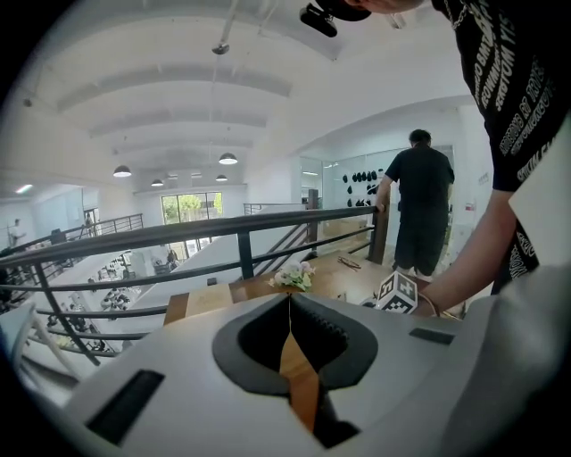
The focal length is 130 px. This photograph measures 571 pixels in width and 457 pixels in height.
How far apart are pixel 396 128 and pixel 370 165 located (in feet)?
5.418

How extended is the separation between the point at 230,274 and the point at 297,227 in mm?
1426

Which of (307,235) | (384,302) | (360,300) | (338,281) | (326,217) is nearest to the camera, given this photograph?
(384,302)

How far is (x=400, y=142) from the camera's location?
2.016m

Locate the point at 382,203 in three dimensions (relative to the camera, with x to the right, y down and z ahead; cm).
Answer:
(99.7, -24.6, 122.6)

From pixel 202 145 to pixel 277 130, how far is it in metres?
2.792

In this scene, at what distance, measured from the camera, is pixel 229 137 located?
4053 mm

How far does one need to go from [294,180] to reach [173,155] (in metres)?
4.876

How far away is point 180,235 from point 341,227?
377.9 cm

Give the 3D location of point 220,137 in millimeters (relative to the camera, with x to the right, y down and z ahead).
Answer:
(-2305, -3173, 3924)

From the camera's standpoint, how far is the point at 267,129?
143.34 inches

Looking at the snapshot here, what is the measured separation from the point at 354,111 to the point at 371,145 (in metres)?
1.493

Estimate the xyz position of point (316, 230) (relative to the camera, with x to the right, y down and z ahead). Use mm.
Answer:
(587, 64, 2636)

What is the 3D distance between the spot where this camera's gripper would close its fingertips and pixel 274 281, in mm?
489

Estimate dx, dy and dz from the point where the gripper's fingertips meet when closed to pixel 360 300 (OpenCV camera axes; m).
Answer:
(0.262, 0.213, 0.311)

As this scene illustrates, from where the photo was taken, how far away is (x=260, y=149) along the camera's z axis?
422.1 cm

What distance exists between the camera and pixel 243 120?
3268mm

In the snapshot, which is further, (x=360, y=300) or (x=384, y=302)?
(x=360, y=300)

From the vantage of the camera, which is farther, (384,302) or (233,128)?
(233,128)

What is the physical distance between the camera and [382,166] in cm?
281.2

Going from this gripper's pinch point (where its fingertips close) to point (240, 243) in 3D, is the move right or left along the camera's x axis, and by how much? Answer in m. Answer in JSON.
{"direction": "left", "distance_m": 0.236}

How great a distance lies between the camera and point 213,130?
345.7cm

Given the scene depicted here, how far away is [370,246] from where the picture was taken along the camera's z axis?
4.488 feet

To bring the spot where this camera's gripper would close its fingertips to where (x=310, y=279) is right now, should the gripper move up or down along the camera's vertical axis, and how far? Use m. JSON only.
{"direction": "down", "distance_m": 0.184}

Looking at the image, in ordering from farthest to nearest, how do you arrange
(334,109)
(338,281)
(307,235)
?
1. (307,235)
2. (334,109)
3. (338,281)

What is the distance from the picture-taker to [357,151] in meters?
3.039

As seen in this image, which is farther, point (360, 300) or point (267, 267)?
point (267, 267)
